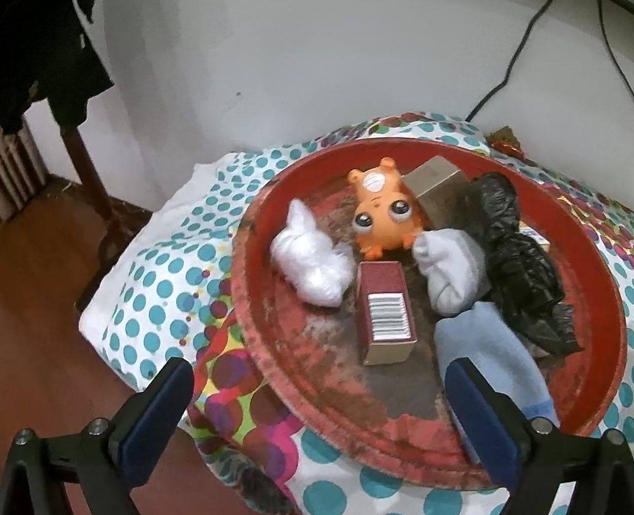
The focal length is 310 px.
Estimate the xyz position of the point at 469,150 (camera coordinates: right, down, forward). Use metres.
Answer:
(0.176, -0.127, 0.314)

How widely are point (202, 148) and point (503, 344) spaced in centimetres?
79.8

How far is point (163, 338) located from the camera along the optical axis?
1.118ft

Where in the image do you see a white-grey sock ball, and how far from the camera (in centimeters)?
[450, 273], 18.1 centimeters

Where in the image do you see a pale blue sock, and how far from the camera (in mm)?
(486,353), 151 mm

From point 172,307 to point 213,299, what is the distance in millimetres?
56

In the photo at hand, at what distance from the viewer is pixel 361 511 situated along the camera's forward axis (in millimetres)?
125

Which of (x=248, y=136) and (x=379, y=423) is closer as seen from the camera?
(x=379, y=423)

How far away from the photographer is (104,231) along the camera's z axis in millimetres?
1215

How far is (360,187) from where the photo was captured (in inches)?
10.22

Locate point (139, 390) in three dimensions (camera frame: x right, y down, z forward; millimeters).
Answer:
(-227, 166, 320)

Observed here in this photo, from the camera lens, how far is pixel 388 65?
16.34 inches

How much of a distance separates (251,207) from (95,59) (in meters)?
0.725

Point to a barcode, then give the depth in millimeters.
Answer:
[385, 318], 177 millimeters

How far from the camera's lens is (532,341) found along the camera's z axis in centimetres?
13.9

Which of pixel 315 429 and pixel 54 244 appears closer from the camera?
pixel 315 429

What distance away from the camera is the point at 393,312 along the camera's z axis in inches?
7.05

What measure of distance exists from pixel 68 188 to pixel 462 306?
2256 mm

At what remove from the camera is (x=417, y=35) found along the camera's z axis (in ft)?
1.173

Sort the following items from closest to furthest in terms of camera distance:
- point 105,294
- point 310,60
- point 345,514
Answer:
point 345,514, point 105,294, point 310,60
